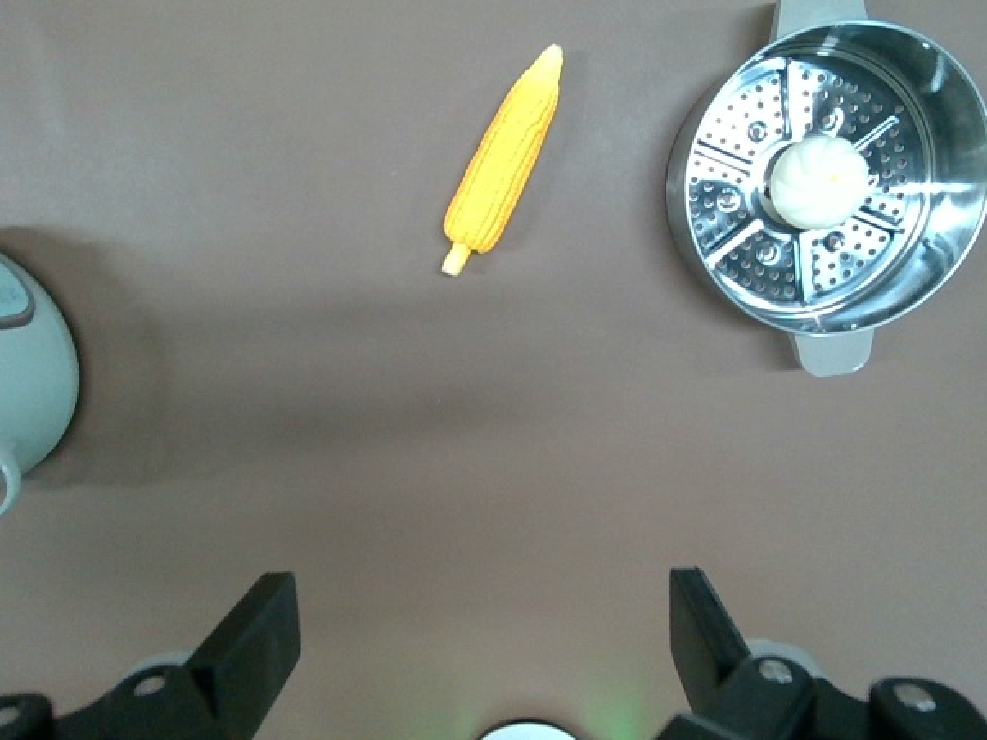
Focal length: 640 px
How far is the corn at (482, 207) from where the fingertips are?
[1] 41.0 centimeters
[2] 11.8 centimeters
[3] 22.0 centimeters
Answer: [1] 41.0 centimeters
